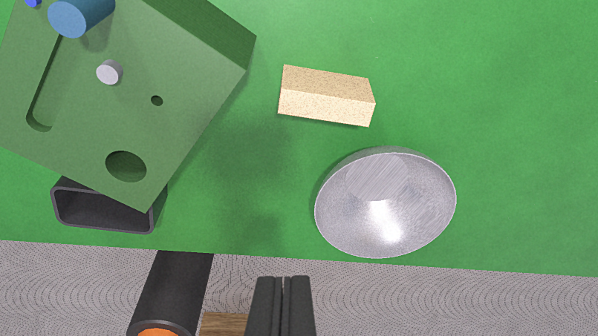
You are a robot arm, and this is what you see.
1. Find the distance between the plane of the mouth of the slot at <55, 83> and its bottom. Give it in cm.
0.9 centimeters
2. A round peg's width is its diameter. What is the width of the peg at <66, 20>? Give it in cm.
1.9 centimeters
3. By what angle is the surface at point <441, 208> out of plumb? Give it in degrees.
23°
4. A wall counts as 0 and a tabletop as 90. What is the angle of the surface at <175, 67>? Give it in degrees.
90°
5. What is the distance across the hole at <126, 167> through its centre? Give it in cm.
3.1 centimeters
